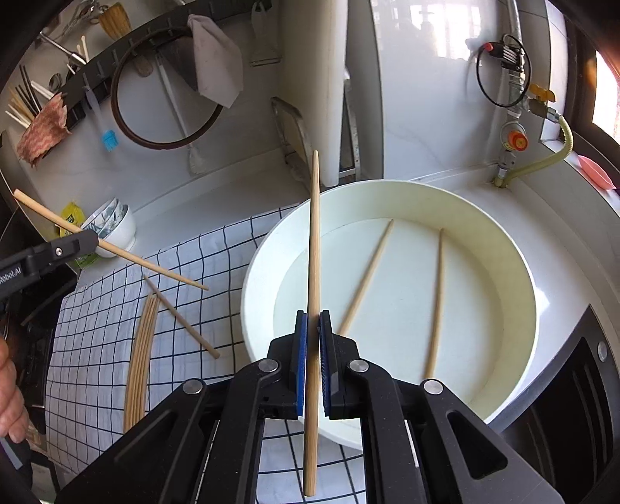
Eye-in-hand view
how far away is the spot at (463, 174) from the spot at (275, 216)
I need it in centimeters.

34.2 centimeters

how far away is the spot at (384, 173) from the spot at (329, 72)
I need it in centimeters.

16.7 centimeters

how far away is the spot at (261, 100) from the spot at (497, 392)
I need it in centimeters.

57.6 centimeters

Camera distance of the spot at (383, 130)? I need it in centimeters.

26.6 centimeters

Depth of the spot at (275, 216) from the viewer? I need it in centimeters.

35.4 centimeters

